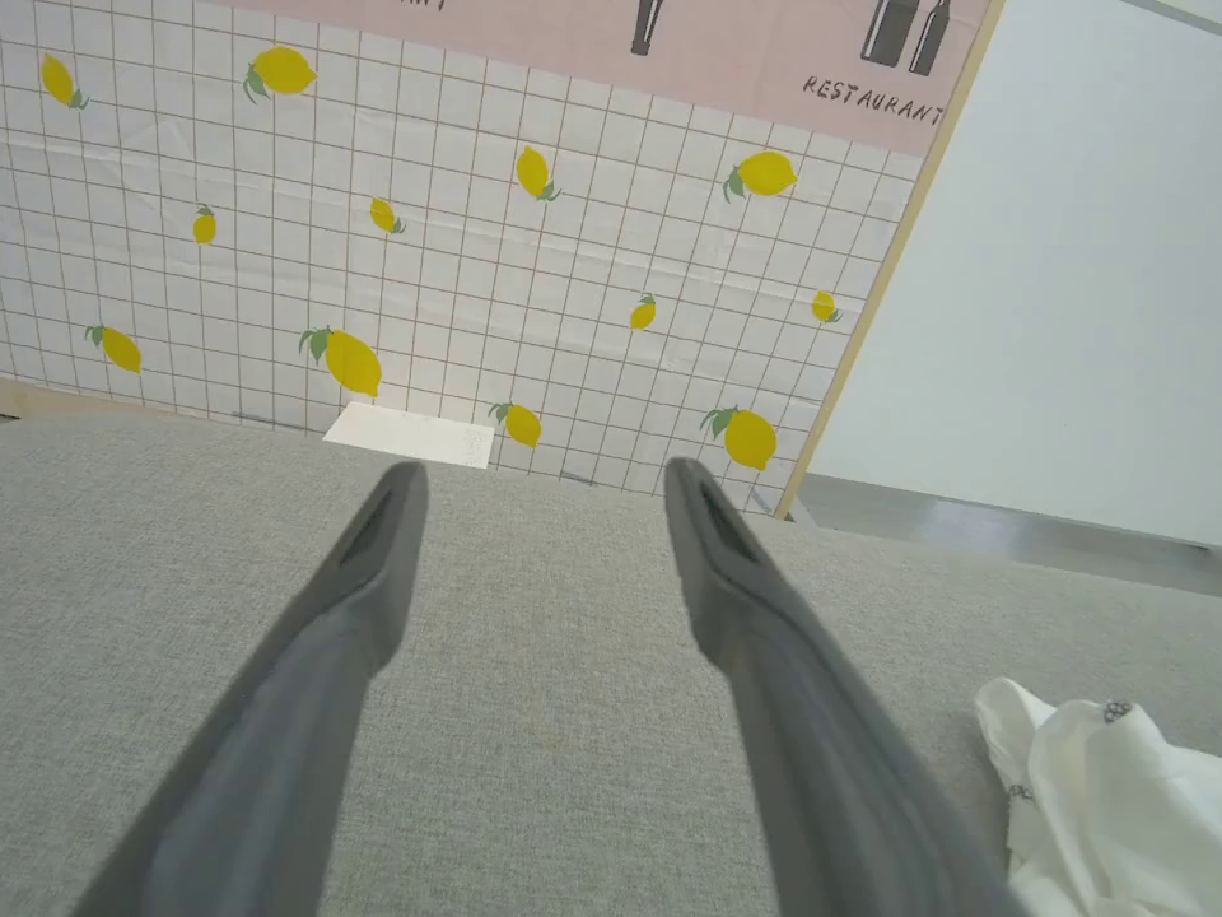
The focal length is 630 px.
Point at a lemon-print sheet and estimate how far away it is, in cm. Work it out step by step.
Position in the image: (294, 218)
Edge pixels: (353, 399), (423, 45)
Size in pixels = sqrt((423 - 353)^2 + (399 - 45)^2) = 361 px
True size: about 47.4 cm
Distance from the camera = focal length * true size / size in pixels = 630 * 47.4 / 361 = 82.7 cm
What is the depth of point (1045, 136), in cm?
90.4
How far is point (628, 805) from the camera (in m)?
0.216
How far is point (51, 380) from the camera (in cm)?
95.6
